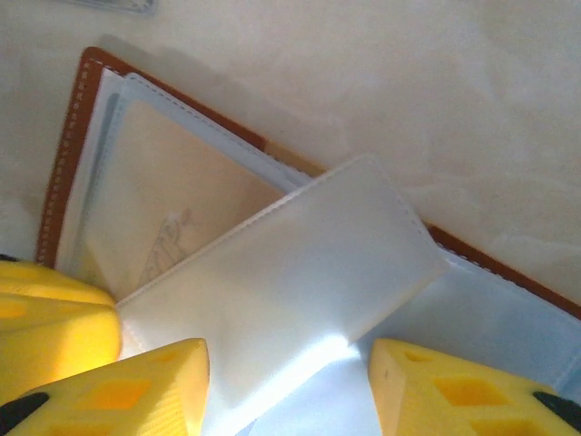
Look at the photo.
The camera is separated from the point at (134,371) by 7.2 centimeters.
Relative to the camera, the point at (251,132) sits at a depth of 9.3 centimeters.
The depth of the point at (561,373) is 7.6 centimeters.
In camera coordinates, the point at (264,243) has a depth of 8.8 centimeters.
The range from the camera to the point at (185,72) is 9.5 centimeters.
